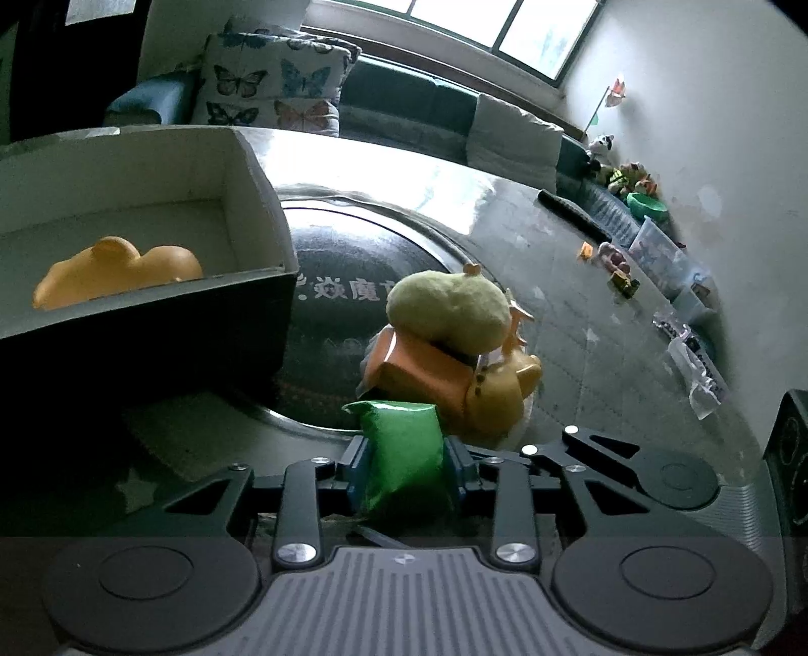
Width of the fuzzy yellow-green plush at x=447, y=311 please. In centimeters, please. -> 7.5 cm
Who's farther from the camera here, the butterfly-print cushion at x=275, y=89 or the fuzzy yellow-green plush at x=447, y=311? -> the butterfly-print cushion
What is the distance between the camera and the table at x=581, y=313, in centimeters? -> 37.7 cm
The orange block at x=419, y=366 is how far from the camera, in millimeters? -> 212 mm
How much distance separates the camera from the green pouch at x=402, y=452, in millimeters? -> 148 mm
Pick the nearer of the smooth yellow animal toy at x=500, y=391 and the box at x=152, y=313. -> the box
